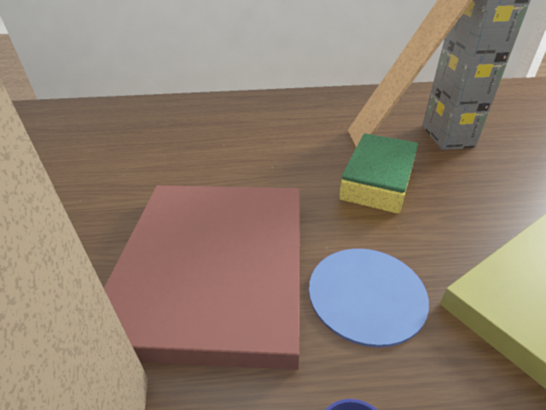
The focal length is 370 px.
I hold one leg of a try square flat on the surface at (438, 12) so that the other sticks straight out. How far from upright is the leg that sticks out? Roughly 62 degrees.
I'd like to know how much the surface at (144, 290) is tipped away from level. Roughly 0 degrees.
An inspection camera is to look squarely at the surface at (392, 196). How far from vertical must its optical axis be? Roughly 87 degrees.
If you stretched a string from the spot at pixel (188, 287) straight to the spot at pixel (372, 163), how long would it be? Roughly 23.1cm.
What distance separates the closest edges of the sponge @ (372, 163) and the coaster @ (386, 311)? Roughly 6.3cm.
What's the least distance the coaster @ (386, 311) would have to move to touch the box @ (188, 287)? Roughly 0.8cm.
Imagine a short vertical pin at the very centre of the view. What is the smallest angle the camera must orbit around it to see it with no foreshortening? Roughly 39 degrees.
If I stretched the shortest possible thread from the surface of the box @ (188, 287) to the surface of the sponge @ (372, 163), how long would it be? Roughly 4.4cm.
